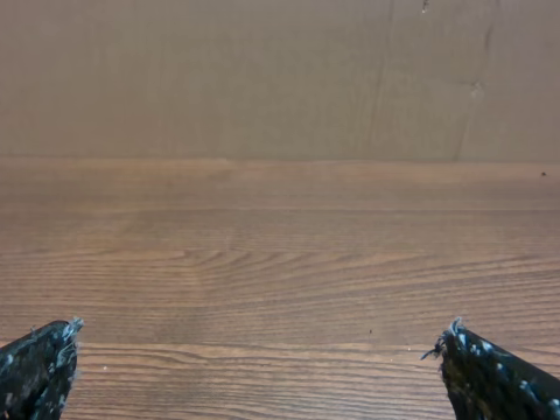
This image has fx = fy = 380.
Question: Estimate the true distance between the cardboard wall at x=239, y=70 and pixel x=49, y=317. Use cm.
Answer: 41.0

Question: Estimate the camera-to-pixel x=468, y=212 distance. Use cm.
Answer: 48.8

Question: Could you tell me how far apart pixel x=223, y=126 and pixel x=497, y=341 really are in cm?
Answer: 46.0

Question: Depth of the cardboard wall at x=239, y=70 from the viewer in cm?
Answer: 56.0

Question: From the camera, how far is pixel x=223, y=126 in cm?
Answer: 60.0

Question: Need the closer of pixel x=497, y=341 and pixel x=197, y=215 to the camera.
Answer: pixel x=497, y=341

